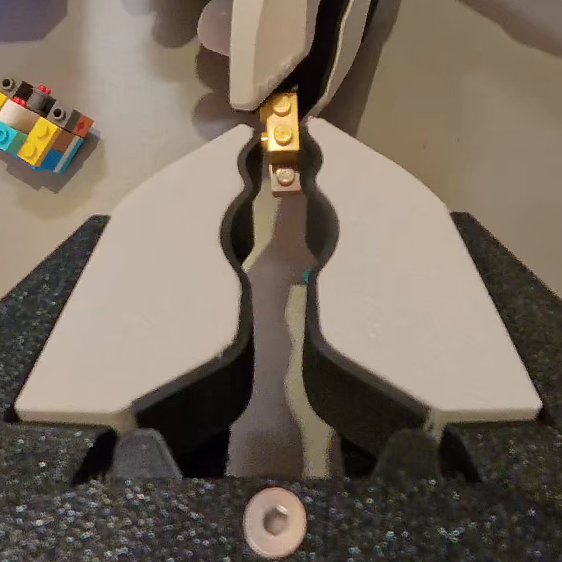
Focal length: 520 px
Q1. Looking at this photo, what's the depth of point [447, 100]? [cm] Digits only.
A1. 21.0

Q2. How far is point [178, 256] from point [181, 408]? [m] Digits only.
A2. 0.025

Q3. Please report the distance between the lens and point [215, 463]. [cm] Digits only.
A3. 18.1

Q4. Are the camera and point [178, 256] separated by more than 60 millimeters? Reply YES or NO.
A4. YES.

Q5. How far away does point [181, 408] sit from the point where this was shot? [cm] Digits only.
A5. 7.3

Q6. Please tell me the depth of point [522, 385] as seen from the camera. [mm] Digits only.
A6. 71

